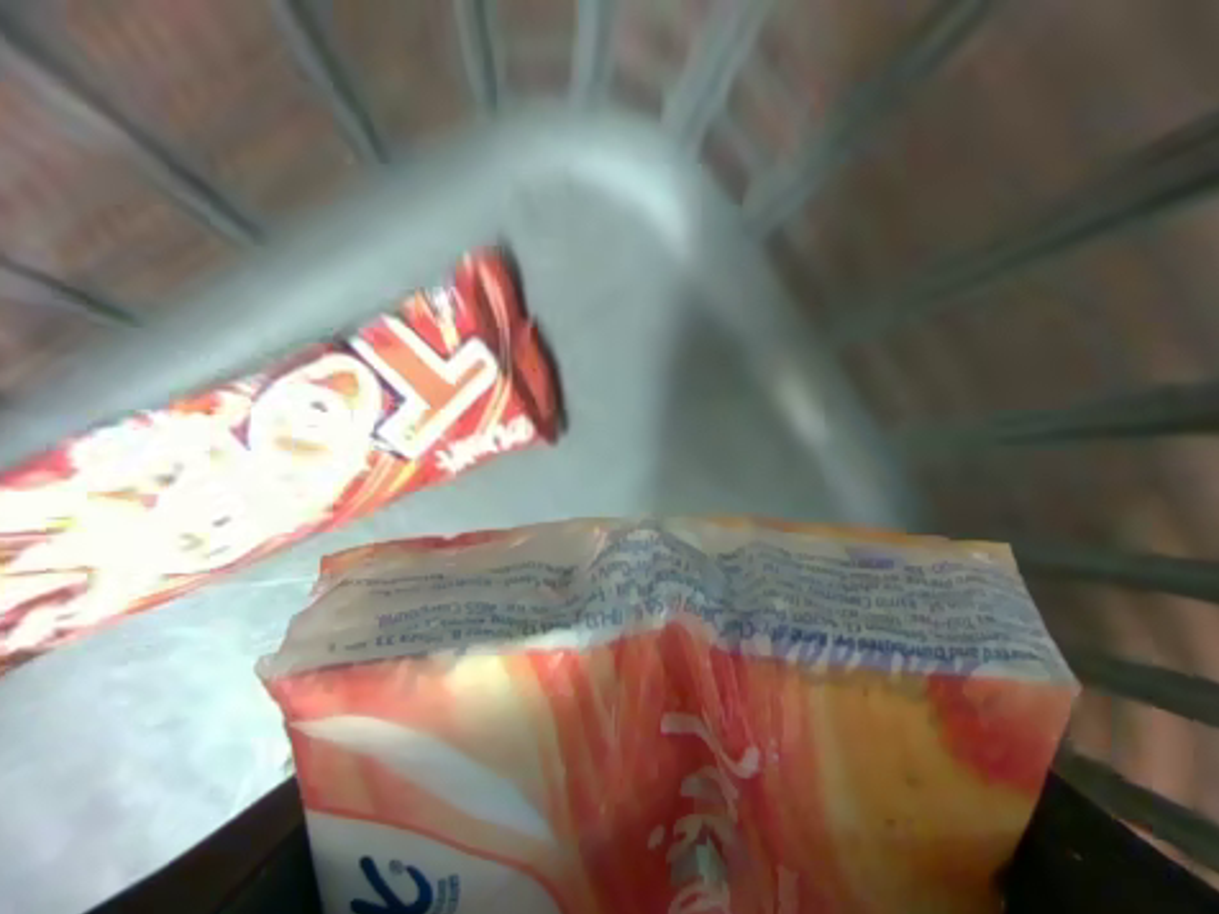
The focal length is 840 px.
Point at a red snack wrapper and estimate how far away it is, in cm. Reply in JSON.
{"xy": [177, 487], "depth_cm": 19.7}
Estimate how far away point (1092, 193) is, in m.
0.124
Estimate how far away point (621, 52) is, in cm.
19.7
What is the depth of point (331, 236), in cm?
21.7
